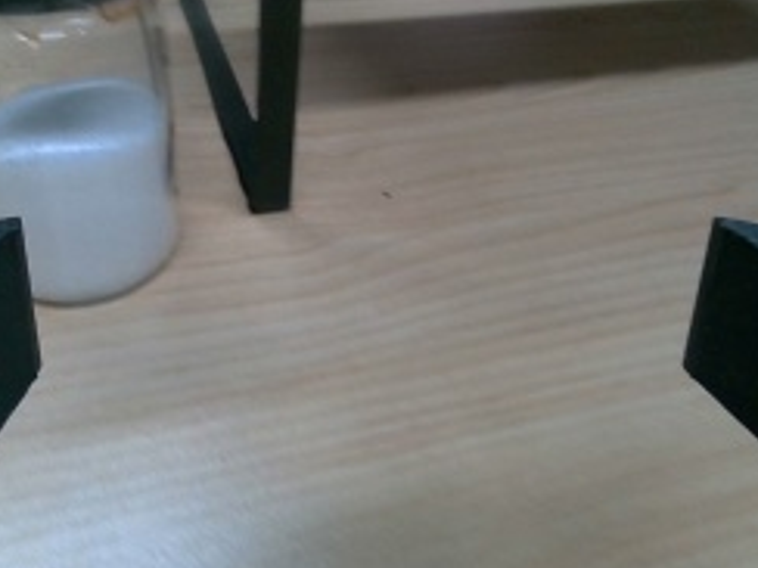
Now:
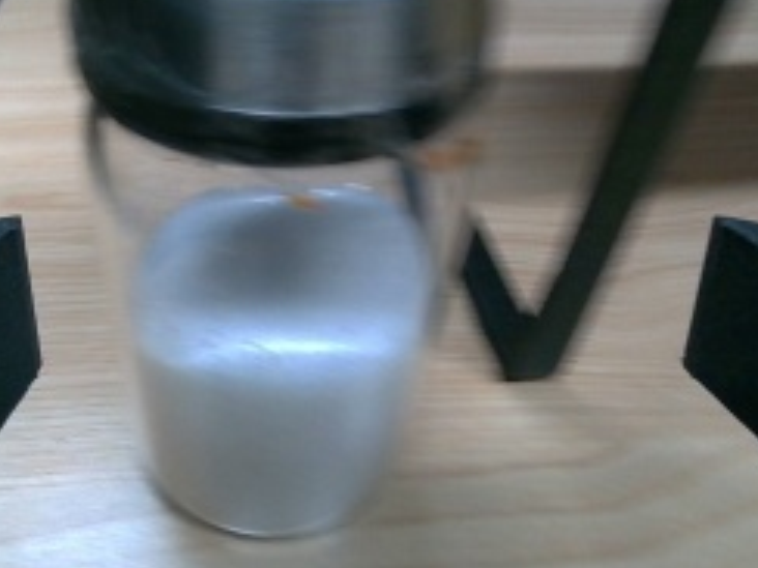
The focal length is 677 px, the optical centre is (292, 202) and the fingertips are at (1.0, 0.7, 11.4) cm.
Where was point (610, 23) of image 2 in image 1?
out of view
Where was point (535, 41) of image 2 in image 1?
[336, 3]
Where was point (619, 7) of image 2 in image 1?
out of view
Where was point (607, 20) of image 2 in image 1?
out of view
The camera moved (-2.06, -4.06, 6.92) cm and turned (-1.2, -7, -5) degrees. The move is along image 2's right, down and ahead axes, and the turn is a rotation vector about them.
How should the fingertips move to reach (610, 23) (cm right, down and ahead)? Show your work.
Same point in image 1: out of view, so can't triangulate
Depth by eye ~ 27.4 cm
Right of the camera = (x - centre x) * depth / focal length = (610 - 292) * 27.4 / 677 = 12.9 cm
Down from the camera = (y - centre y) * depth / focal length = (23 - 202) * 27.4 / 677 = -7.2 cm
Offset = (right, down, depth) - fingertips = (12.9, -7.2, 27.4) - (1.0, 0.7, 11.4) = (11.9, -7.9, 16.0) cm
Between the fingers? no
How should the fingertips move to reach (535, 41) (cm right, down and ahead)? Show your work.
Same point in image 1: (336, 3)
Lens distortion: small
Without the rotation = (336, 3) rotated by (1.2, 7, 5) degrees = (439, -8)
Shift in x = 439 - 535 = -96 px
Pixels from centre = 439 - 292 = 147 px
Depth = (focal length * move right - pixels from centre * move ahead) / shift = (677 * (-2.06) - 147 * 6.92) / (-96) = (-1394.62 - 1017.24) / (-96) = -2411.86 / (-96) = 25.1 cm
Right of the camera = (x - centre x) * depth / focal length = (535 - 292) * 25.1 / 677 = 9.0 cm
Down from the camera = (y - centre y) * depth / focal length = (41 - 202) * 25.1 / 677 = -6.0 cm
Offset = (right, down, depth) - fingertips = (9.0, -6.0, 25.1) - (1.0, 0.7, 11.4) = (8.0, -6.7, 13.7) cm
Between the fingers? no
